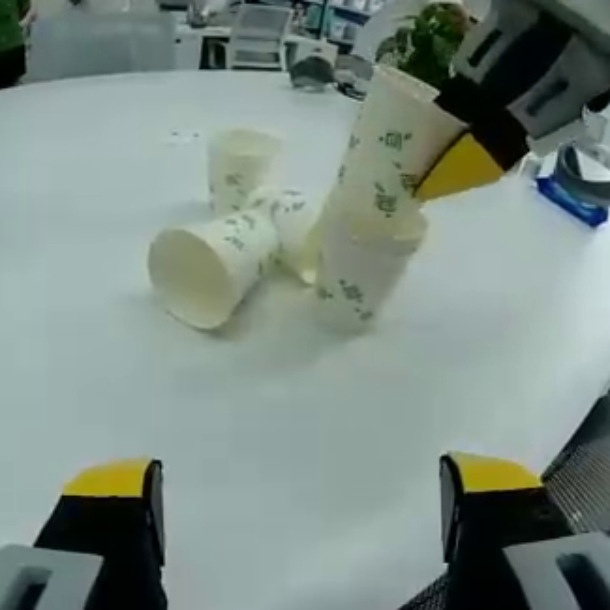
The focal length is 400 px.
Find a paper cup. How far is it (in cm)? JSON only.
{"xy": [203, 267], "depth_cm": 25.5}
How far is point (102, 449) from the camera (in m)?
0.19
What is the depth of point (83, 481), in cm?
8.5
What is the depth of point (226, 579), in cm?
14.9
